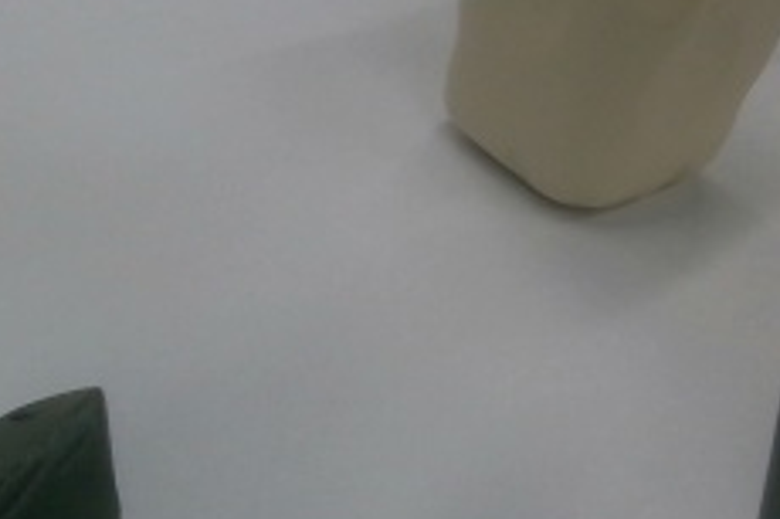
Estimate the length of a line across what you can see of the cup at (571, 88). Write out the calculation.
Real span ≈ 9.5 cm
Edge pixels: (449, 88), (747, 88)
Apparent span = 747 - 449 = 298 px
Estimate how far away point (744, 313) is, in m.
0.221
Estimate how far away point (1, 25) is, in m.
0.293
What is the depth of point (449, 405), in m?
0.186
